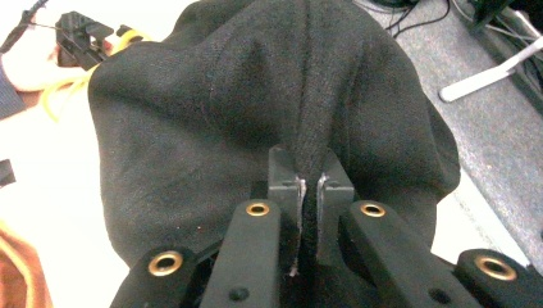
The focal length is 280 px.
Query: 300 millimetres: is the surface at x=24, y=236 farther than that from the camera? Reply YES or NO.
Result: YES
Query: Is the surface at x=456, y=17 out past 950 millimetres from the camera? Reply YES or NO.
Result: YES
Query: Please identify which of the surface at x=77, y=282 and the surface at x=506, y=122 is nearest the camera.
Result: The surface at x=77, y=282
Query: Can you tell me whether the surface at x=92, y=223 or the surface at x=518, y=203 is closer to the camera?
Result: The surface at x=92, y=223
Query: please estimate depth for the surface at x=525, y=103
No need to be exact. Write numbers in words.
Result: One thousand three hundred forty-nine millimetres
